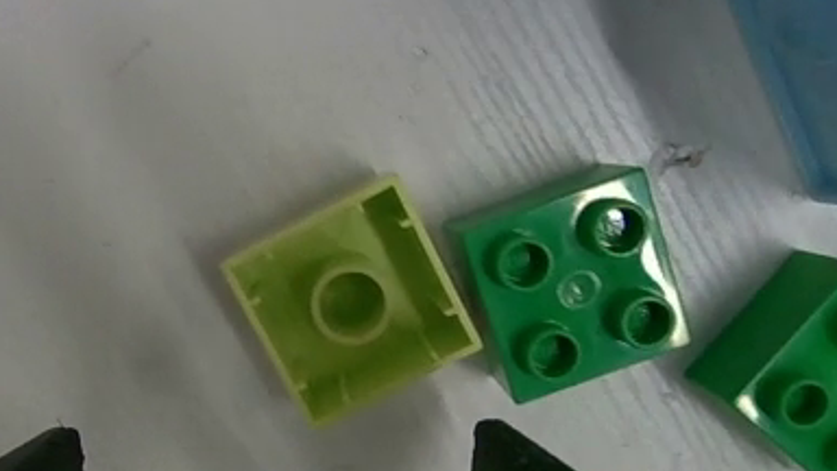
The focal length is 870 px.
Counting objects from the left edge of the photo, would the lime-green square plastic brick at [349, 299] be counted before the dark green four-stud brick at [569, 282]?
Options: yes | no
yes
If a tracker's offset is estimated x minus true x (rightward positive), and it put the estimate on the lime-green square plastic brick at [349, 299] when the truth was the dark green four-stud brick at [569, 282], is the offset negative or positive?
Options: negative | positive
negative
